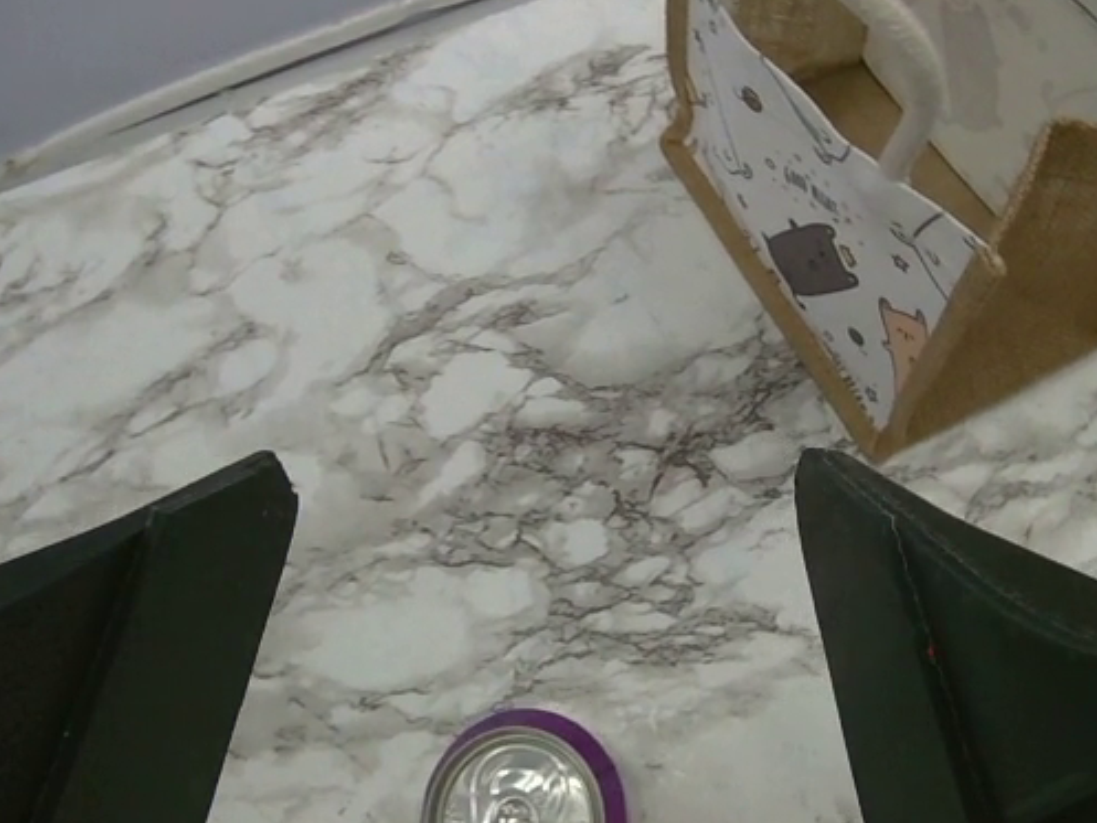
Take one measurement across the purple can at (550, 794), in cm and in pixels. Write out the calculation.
Real size ≈ 6.0 cm
Opposite edges: (427, 794), (623, 794)
Size in pixels = 623 − 427 = 196 px
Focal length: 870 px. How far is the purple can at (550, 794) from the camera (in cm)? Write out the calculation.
Distance = focal length × real size ÷ size in pixels = 870 × 6.0 ÷ 196 = 26.6 cm
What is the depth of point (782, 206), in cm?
37.6
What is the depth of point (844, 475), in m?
0.13
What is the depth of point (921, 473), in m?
0.40
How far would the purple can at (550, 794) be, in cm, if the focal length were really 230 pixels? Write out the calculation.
Distance = focal length × real size ÷ size in pixels = 230 × 6.0 ÷ 196 = 7.0 cm
